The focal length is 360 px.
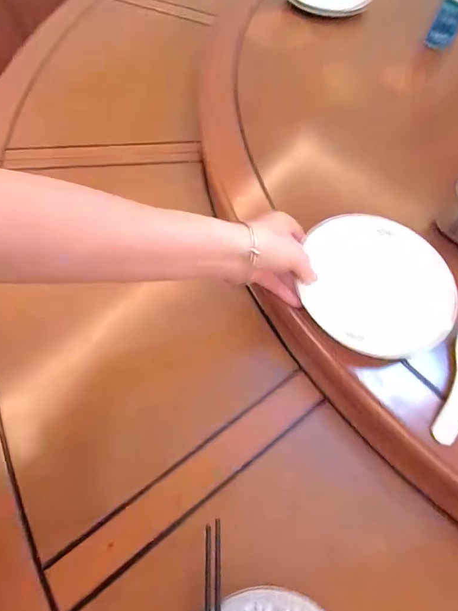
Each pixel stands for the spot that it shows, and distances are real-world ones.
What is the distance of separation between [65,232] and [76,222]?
0.037 ft

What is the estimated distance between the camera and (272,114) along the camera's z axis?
648 millimetres

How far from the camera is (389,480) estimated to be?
41.6cm

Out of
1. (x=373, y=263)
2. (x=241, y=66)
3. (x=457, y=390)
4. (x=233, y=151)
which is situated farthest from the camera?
(x=233, y=151)

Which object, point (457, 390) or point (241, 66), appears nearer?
point (457, 390)

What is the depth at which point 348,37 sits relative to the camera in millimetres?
597

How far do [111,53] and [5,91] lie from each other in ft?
0.835

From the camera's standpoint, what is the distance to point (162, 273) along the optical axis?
12.49 inches

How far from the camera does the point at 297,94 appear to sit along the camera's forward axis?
614 mm

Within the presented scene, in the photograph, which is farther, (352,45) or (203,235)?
(352,45)

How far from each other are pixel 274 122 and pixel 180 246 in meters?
0.490

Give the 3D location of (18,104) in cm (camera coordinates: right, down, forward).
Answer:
(-48.0, -45.9, 77.4)

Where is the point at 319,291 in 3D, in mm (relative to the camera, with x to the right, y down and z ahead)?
(102, -16, 397)

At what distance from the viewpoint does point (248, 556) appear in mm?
473

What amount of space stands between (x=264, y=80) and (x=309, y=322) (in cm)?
46.4

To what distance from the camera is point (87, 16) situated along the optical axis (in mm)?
731

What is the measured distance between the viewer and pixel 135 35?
777mm

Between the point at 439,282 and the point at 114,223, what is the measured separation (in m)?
0.345

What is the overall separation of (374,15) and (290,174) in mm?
312

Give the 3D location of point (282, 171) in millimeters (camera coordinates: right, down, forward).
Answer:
(120, -299, 767)

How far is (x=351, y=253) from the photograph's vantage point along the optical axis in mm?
414

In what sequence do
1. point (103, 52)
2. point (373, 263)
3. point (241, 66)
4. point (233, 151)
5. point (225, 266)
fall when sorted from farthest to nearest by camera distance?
point (103, 52)
point (233, 151)
point (241, 66)
point (373, 263)
point (225, 266)

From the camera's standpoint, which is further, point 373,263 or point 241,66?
point 241,66
